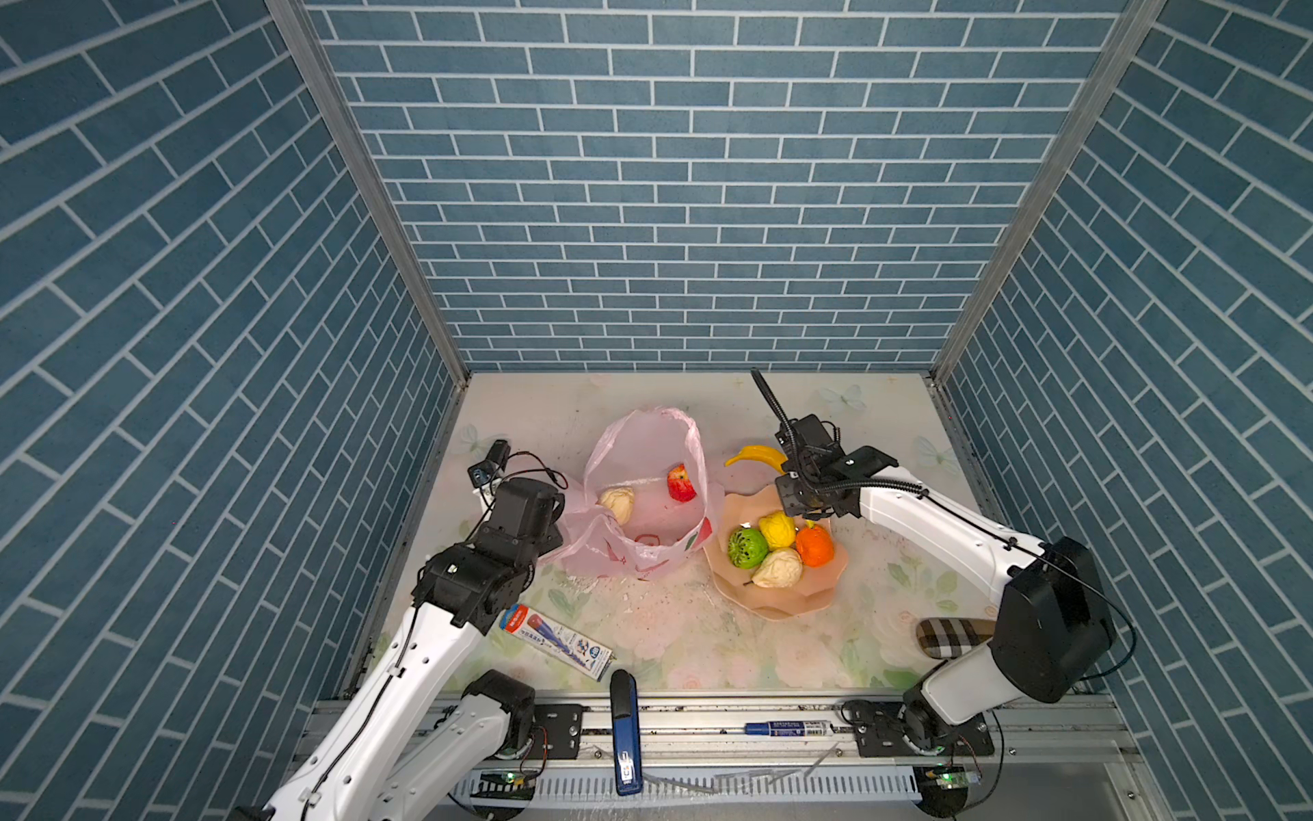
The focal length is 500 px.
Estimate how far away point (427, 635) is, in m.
0.461
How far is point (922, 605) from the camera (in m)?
0.883
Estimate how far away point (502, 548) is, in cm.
54.5
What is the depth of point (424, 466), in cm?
111.5
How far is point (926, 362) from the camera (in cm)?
126.6
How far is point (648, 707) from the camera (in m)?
0.787
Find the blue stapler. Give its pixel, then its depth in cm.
(626, 740), 71.3 cm
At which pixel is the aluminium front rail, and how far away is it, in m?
(780, 730), 0.744 m
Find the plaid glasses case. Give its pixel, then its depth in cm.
(938, 637), 81.1 cm
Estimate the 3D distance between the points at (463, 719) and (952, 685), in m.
0.585
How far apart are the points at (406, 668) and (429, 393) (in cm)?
81.3
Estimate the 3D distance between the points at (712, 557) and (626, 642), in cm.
20.4
